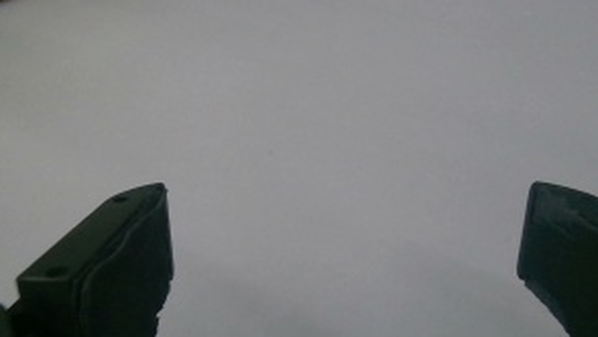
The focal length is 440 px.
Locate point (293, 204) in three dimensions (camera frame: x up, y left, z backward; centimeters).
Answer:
(-1.4, 0.2, -17.4)

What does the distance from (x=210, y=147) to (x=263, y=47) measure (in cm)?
9.5

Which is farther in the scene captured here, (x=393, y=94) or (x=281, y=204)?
(x=393, y=94)

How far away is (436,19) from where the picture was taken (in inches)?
11.56

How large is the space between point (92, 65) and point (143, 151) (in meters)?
0.091

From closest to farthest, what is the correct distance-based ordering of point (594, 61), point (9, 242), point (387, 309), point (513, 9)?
point (387, 309) → point (9, 242) → point (594, 61) → point (513, 9)

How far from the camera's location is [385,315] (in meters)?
0.138

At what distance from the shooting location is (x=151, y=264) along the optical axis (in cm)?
8.4

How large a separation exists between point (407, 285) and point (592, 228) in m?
0.078

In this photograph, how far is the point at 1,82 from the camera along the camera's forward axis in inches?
9.68

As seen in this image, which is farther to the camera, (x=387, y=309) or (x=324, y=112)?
(x=324, y=112)

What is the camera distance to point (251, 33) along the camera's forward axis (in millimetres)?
283

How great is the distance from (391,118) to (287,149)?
0.055m

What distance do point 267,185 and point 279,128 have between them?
3.8 cm

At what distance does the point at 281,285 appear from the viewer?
0.481ft

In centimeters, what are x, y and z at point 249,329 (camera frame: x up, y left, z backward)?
(-5.0, 1.5, -13.5)

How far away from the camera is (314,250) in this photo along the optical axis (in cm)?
15.7

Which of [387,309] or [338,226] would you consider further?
[338,226]

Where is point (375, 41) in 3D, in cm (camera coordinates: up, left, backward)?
(7.8, -4.7, -27.2)

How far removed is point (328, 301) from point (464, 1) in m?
0.261

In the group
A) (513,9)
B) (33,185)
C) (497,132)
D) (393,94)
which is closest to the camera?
(33,185)

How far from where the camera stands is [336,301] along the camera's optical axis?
5.59 inches

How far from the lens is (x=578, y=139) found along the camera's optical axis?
0.662 ft
